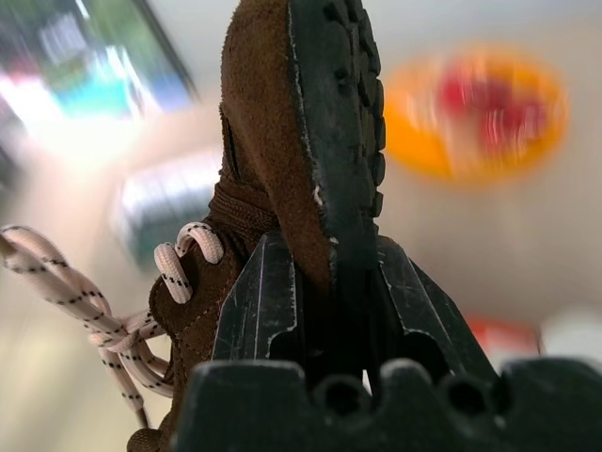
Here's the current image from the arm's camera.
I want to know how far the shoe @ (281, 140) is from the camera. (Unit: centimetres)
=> about 7.0 centimetres
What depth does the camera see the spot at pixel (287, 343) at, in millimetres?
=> about 60 millimetres
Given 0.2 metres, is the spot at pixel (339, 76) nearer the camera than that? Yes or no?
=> yes
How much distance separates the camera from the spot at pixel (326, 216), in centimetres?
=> about 6.8 centimetres
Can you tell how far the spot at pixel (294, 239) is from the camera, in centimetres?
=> about 7.2 centimetres
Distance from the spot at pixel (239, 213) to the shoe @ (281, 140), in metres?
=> about 0.044 metres
